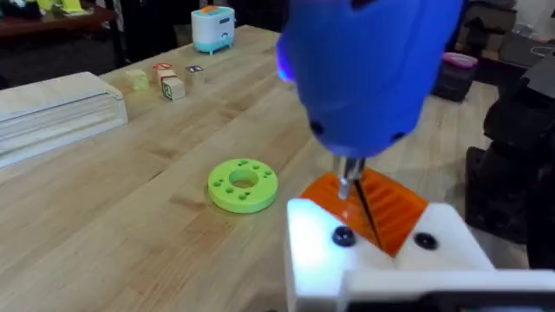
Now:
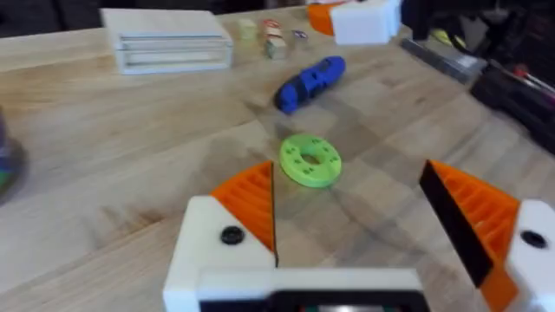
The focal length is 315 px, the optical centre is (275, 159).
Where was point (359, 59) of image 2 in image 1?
[259, 75]
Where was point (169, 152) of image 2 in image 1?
[77, 235]
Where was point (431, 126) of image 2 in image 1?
hidden
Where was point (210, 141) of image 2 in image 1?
[125, 205]
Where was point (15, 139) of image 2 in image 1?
out of view
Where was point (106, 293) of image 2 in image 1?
out of view
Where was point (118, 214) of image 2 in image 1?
out of view
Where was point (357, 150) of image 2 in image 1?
[288, 158]
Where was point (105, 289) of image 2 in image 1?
out of view
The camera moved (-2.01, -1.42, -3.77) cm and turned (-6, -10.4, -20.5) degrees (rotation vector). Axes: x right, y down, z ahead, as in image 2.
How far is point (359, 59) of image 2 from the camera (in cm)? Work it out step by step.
Same point in image 1: (259, 75)
Lens distortion: small
Corrected for the turn = (259, 75) rotated by (6, 10.4, 20.5) degrees = (354, 48)
Disparity in y = 48 - 59 = -11 px
Pixels from centre = 48 - 159 = -111 px
Depth = (focal length · move down - pixels from centre · move ahead) / disparity = (315 · (-1.42) - (-111) · (-3.77)) / (-11) = (-447.3 - 418.47) / (-11) = -865.77 / (-11) = 78.7 cm
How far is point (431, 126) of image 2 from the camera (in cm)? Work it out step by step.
Same point in image 1: hidden, so can't triangulate
Estimated depth ≈ 63.2 cm
